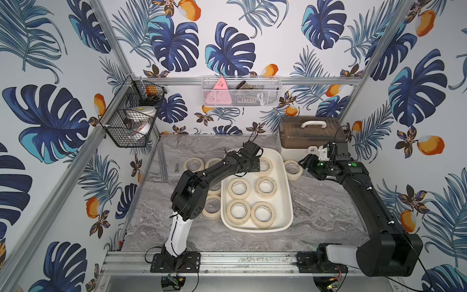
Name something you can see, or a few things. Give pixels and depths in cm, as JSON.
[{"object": "cream tape roll", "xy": [265, 187], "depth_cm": 97.5}, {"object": "cream tape roll", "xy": [238, 188], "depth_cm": 97.3}, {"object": "black wire basket", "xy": [130, 116], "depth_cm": 81.9}, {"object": "cream tape roll", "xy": [259, 224], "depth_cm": 83.3}, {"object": "pink triangle in basket", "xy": [220, 95], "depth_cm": 89.9}, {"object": "white object in black basket", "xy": [138, 123], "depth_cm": 84.8}]
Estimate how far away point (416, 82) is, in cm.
67.8
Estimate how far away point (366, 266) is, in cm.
43.9
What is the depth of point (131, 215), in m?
0.915
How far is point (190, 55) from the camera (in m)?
0.864
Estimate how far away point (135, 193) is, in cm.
101.3
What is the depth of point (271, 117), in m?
1.156
